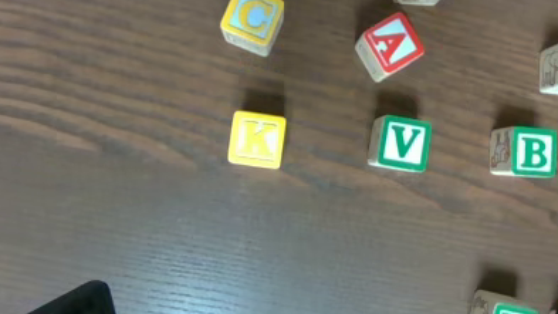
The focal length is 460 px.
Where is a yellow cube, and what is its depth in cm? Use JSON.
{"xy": [254, 12], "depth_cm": 26.8}
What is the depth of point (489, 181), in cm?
31.3
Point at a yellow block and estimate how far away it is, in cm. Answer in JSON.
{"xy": [259, 130], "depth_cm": 26.5}
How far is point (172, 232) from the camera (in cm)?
28.6
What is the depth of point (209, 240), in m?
0.288
